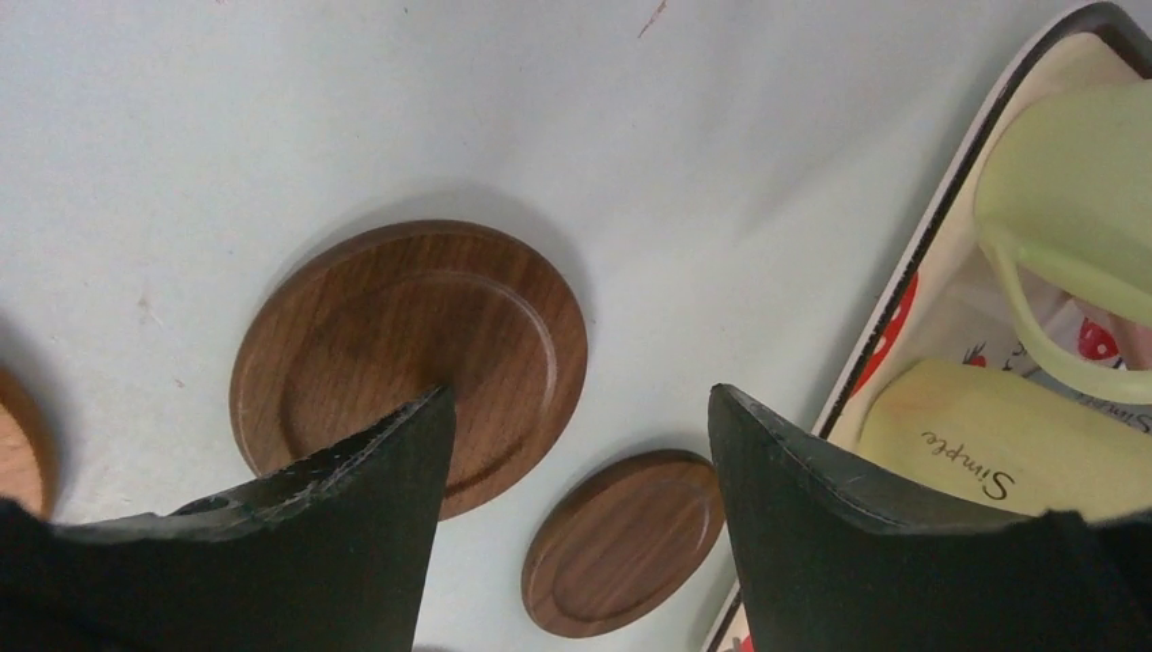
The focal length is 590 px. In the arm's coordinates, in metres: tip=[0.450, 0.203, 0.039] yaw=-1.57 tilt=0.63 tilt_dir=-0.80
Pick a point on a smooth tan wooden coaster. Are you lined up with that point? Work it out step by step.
Smooth tan wooden coaster: at (429, 304)
Spot straight below the gripper: (547, 362)
Gap right in the image ~ -0.031 m
Gap up in the image ~ 0.025 m
Image right, in the arm's axes = (cos(yaw), sin(yaw)) = (cos(-1.57), sin(-1.57)) = (0.001, -1.000)
Image up, in the arm's axes = (-sin(yaw), cos(yaw)) = (1.000, 0.001)
Move = gap right * image right + gap up * image up = -0.031 * (0.001, -1.000) + 0.025 * (1.000, 0.001) = (0.025, 0.031) m
New position = tip + move = (0.450, 0.203) + (0.025, 0.031) = (0.475, 0.234) m
Length of the move = sqrt(0.025**2 + 0.031**2) = 0.040 m
Lined up (within 0.02 m)? 0.040 >= 0.02, so no
